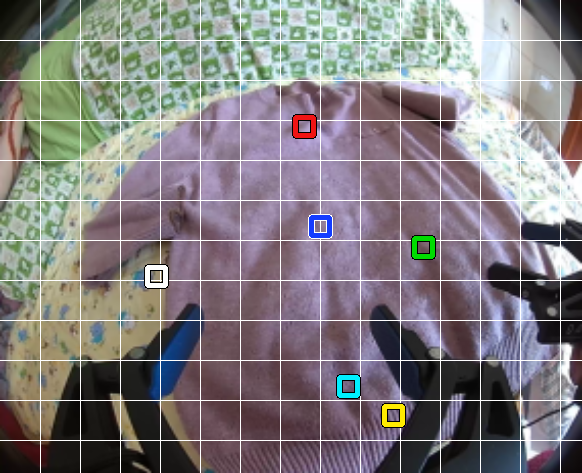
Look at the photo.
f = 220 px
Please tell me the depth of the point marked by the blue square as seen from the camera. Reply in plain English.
Approximately 9.4 inches.

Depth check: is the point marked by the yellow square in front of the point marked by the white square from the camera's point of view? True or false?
True

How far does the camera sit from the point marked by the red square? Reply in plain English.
Close to 12.7 inches.

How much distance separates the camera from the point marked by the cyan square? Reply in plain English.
Maybe 5.9 inches.

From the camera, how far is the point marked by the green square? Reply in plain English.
It's about 8.0 inches away.

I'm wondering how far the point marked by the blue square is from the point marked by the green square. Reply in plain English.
About 4.5 inches apart.

